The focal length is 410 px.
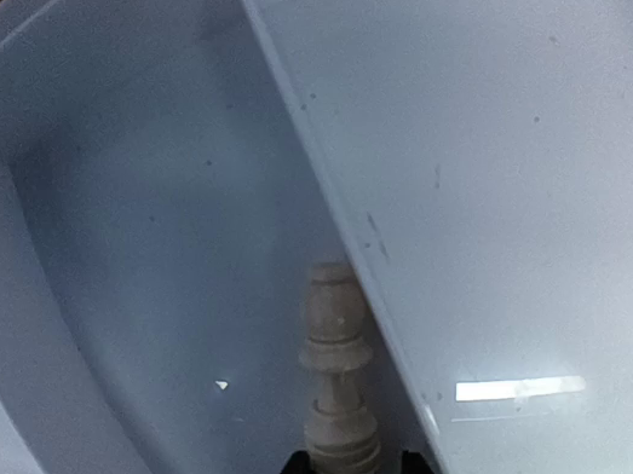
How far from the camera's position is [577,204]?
8.3 centimetres

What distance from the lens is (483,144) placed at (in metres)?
0.083

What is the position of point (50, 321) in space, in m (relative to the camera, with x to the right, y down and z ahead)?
(-0.071, 0.021, 0.091)

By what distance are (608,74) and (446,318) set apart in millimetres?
75

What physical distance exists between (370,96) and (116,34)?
0.055m

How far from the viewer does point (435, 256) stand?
8.6 centimetres

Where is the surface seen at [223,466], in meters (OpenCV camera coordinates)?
(-0.026, 0.060, 0.095)

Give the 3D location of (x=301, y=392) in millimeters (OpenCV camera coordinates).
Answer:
(-4, 37, 91)

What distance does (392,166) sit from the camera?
0.085 metres

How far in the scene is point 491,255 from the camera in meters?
0.085

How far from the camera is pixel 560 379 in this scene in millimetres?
87

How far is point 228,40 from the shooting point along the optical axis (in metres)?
0.084

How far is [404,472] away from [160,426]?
6.4 cm

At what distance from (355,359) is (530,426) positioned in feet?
0.176

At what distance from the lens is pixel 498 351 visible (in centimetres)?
8.7

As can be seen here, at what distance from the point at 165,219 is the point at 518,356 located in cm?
9.0

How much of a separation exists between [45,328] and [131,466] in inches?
1.74

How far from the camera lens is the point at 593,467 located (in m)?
0.088
